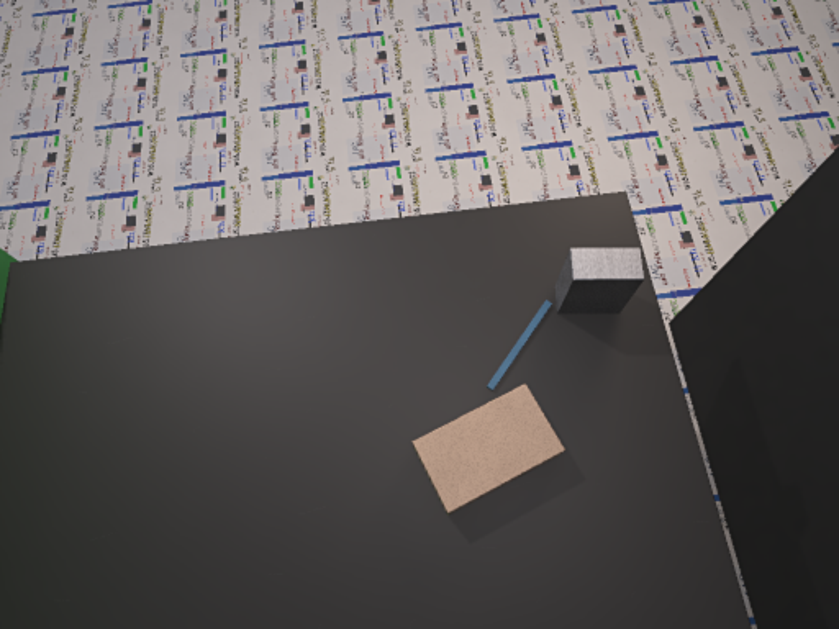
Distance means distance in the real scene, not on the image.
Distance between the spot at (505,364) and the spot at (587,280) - 16 cm
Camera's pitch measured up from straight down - 22 deg
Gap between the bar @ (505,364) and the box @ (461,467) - 2 cm
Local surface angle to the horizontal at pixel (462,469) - 0 deg
